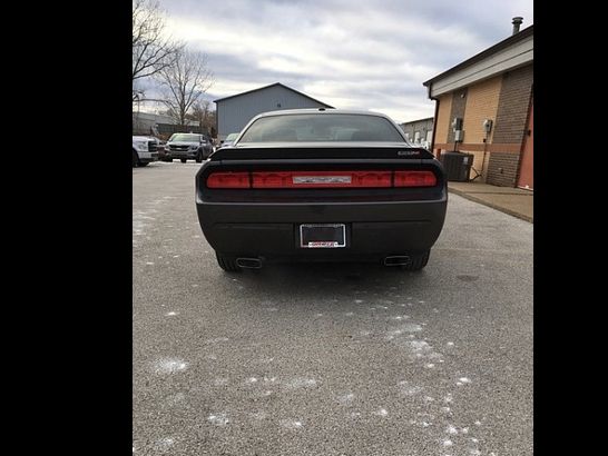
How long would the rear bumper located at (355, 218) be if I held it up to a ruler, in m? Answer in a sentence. End to end, the rear bumper located at (355, 218) spans about 1.78 meters.
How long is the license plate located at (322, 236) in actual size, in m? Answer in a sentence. End to end, the license plate located at (322, 236) spans about 0.32 meters.
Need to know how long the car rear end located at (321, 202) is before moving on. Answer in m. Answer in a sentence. The physical length of the car rear end located at (321, 202) comes to roughly 1.82 meters.
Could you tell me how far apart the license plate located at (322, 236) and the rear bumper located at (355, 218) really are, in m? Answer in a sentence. The rear bumper located at (355, 218) lies at a distance from the license plate located at (322, 236) of about 0.28 meters.
